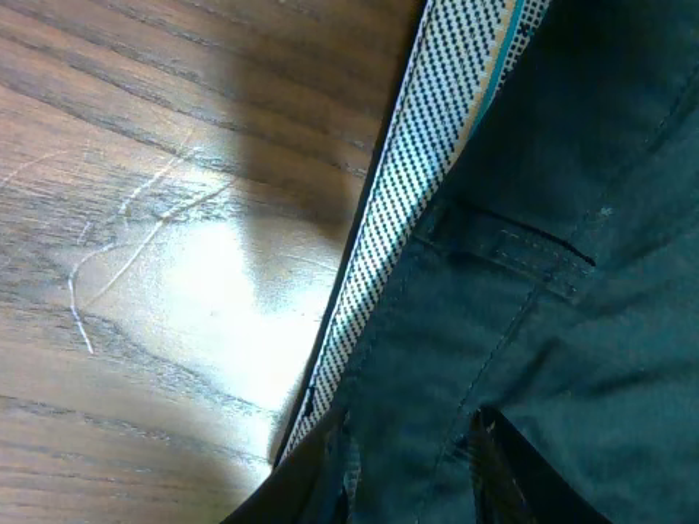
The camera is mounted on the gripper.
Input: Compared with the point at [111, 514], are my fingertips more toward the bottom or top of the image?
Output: top
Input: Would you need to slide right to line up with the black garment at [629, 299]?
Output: yes
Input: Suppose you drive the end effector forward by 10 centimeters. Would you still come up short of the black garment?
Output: no
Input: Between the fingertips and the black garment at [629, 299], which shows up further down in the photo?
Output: the fingertips
